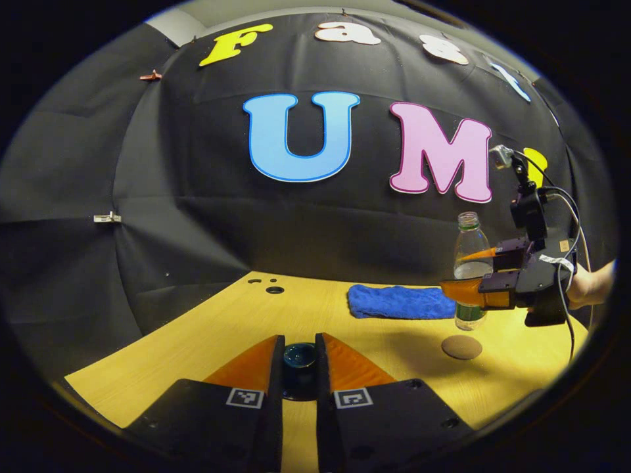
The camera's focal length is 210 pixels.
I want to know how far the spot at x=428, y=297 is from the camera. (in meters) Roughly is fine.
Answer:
0.49 m
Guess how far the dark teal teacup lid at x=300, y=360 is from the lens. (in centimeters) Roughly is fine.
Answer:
11 cm
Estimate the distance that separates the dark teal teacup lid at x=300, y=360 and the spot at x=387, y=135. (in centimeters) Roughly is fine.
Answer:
58 cm
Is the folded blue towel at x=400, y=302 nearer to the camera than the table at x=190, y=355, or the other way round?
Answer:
the table
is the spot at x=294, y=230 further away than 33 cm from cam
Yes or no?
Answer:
yes
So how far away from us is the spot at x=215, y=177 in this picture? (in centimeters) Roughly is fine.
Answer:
58 cm
